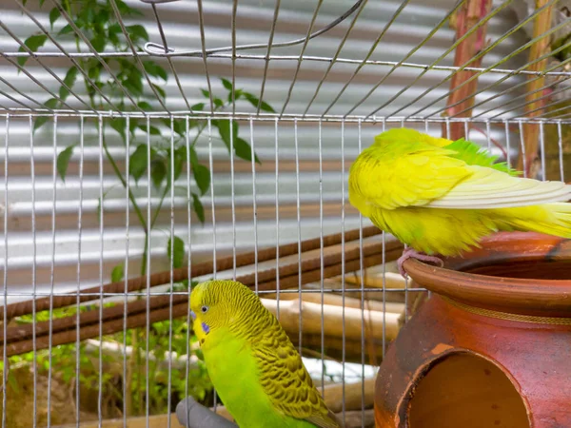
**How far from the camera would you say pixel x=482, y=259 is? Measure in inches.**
Around 14.6 in.

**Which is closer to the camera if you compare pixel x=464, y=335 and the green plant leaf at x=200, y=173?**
I'd say pixel x=464, y=335.

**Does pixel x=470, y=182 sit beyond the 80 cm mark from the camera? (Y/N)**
N

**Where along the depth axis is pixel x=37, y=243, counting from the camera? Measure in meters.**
I'd estimate 0.578 m.

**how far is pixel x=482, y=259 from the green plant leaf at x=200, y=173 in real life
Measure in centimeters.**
About 27.2 cm, straight-line.

